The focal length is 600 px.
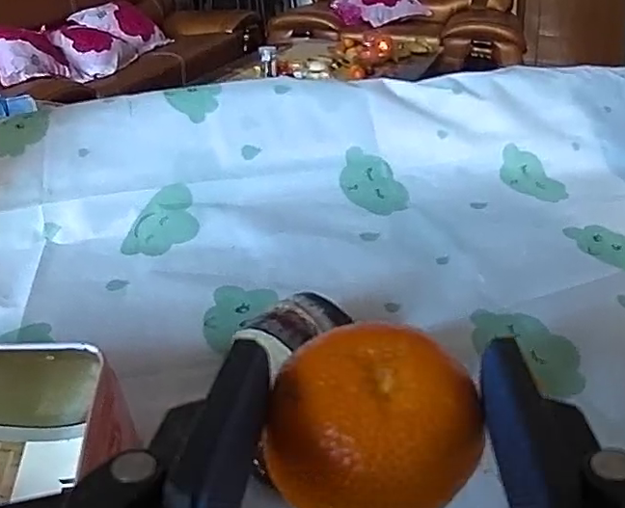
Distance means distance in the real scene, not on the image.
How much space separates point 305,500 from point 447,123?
36.8 centimetres

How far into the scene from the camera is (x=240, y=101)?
42.1cm

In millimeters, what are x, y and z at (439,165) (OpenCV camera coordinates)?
(93, -65, 423)

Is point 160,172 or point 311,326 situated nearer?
point 311,326

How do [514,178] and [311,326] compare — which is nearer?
[311,326]

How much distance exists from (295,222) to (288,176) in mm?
52

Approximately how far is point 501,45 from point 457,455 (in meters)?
3.364

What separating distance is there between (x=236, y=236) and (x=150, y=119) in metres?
0.121

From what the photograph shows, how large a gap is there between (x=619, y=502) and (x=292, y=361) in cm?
7.1

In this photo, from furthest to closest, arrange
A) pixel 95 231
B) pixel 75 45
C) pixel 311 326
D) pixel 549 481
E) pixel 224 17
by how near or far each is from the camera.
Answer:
pixel 224 17, pixel 75 45, pixel 95 231, pixel 311 326, pixel 549 481

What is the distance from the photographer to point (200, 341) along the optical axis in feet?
0.892

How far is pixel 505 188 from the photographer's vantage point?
40.9cm

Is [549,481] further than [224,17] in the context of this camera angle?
No

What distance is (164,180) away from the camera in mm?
391

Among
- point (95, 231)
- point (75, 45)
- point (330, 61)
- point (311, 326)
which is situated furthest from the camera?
point (75, 45)

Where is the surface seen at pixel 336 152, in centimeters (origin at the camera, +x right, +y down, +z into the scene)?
(1.7, -7.2, 41.9)

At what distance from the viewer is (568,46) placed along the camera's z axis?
3849 mm

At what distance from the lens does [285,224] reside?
369 millimetres

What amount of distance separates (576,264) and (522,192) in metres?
0.104

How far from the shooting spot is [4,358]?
19.6 cm

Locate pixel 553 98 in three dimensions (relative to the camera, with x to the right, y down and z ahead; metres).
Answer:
(0.200, -0.128, 0.451)

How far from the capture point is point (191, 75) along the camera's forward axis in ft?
9.124

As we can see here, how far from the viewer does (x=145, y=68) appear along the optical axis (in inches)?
101.33
